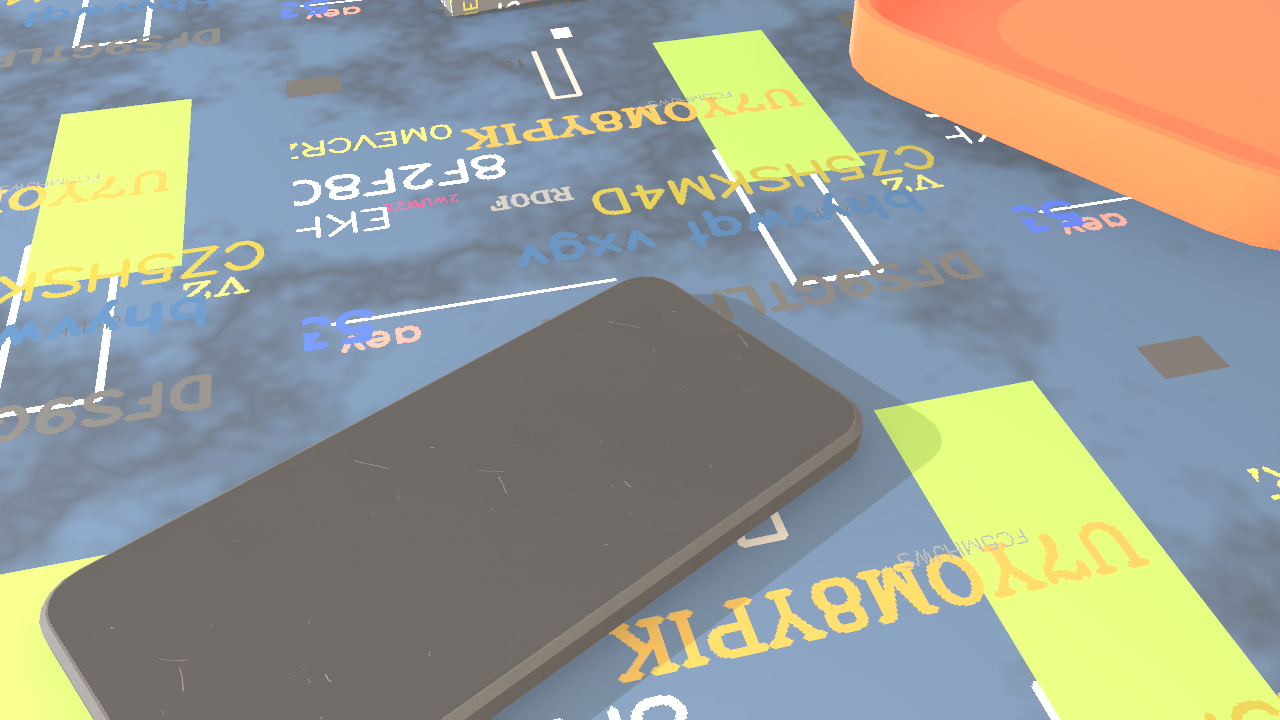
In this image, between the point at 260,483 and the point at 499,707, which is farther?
the point at 260,483

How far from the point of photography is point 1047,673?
0.719 feet

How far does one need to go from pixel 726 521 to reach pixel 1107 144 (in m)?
0.18

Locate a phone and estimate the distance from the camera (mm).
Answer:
(460, 527), 236 mm

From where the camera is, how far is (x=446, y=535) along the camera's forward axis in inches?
9.24

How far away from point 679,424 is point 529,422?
0.108 ft

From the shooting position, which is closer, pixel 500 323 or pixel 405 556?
pixel 405 556

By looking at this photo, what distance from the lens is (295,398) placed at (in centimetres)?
27.8

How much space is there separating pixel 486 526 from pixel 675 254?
0.369ft

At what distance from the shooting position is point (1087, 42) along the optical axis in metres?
0.41

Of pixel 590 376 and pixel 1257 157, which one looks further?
pixel 1257 157

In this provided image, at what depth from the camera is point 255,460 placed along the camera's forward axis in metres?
0.26

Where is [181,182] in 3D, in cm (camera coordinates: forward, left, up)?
(35.1, 13.6, 5.3)

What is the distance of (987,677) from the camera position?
219 mm

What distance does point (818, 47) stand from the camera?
416 millimetres

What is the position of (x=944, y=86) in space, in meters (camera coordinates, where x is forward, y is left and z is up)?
(0.372, -0.096, 0.086)

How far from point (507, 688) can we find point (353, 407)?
9.2 centimetres

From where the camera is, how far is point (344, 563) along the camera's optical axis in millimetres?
229
